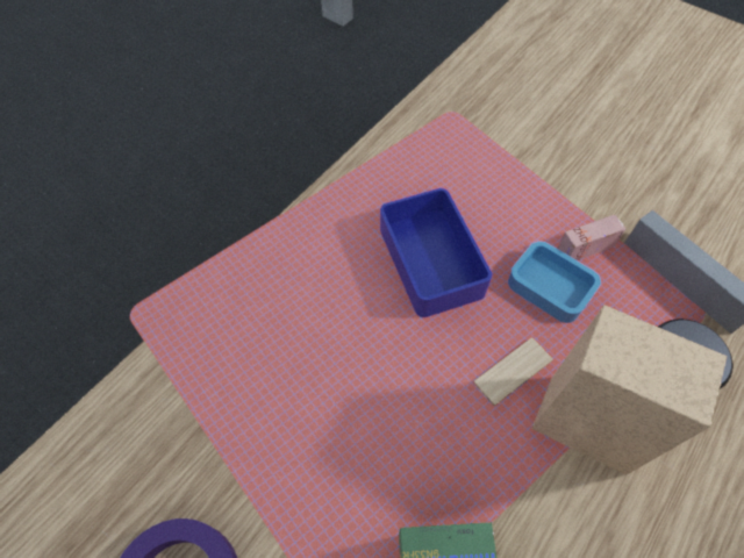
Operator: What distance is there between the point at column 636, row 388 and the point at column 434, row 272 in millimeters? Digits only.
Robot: 295
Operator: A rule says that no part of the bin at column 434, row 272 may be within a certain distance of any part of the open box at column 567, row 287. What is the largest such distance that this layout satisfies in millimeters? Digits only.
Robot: 29
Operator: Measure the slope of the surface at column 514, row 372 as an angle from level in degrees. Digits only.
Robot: 0
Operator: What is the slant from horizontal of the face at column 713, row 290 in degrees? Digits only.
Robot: 90
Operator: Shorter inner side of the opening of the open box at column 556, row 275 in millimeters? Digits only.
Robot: 54
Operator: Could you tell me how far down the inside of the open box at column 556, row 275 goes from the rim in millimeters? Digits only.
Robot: 19
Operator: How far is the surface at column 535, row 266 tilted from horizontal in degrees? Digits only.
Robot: 0
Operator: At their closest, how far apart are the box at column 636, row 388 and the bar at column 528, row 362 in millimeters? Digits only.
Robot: 13
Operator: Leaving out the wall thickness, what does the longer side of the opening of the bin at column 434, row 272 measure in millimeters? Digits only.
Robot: 134
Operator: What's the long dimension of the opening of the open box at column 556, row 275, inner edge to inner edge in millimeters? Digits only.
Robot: 78
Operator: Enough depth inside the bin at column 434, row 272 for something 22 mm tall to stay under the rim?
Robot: yes
